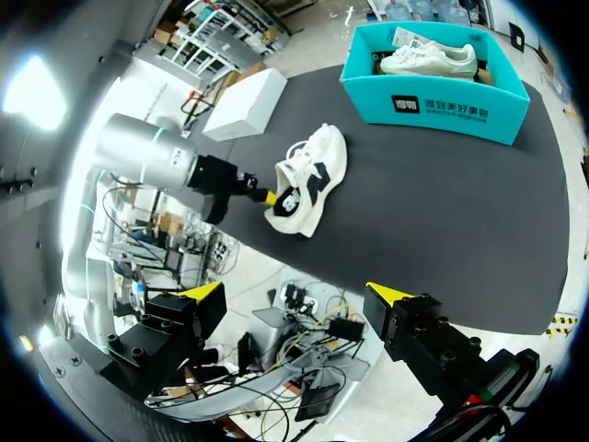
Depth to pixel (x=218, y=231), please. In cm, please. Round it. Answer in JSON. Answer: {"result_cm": 198}
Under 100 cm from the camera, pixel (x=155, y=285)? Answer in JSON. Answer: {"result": false}
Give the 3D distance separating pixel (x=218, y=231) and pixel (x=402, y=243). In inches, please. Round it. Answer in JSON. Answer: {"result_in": 76}
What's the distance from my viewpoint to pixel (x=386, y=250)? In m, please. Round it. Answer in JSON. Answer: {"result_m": 0.36}
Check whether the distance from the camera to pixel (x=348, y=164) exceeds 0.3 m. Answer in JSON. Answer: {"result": true}
